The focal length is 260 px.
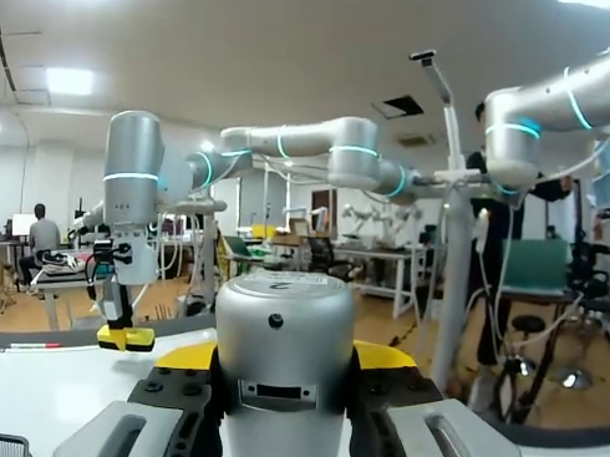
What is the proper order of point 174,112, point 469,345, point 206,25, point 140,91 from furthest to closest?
point 174,112 > point 140,91 > point 469,345 > point 206,25

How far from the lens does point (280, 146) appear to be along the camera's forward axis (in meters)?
0.722

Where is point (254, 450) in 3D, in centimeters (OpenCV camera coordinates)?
(-1.7, 8.0, 6.8)

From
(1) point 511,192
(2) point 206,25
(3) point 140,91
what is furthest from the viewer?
(3) point 140,91

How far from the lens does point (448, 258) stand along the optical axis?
0.887m

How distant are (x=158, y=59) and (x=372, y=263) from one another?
3.823 m

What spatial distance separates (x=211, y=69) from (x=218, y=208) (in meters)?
1.566

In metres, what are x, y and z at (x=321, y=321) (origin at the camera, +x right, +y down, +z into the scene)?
(0.005, 0.028, 0.075)

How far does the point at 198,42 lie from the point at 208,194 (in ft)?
4.707

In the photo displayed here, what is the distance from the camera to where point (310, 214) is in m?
5.690

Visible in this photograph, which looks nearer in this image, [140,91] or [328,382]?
[328,382]

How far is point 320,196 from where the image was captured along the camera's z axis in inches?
235.94

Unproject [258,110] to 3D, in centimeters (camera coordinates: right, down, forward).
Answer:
(-63.2, -164.9, 336.7)

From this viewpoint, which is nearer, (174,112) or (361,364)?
(361,364)

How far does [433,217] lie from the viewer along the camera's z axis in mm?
4495

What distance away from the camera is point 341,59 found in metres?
2.175

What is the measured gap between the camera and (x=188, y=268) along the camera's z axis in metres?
4.262

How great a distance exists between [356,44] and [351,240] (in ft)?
8.472

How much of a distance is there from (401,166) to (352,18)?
1.653 meters

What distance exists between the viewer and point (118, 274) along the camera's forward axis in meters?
0.330

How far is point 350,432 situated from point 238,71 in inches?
116.43

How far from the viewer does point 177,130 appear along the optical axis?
3.671 m
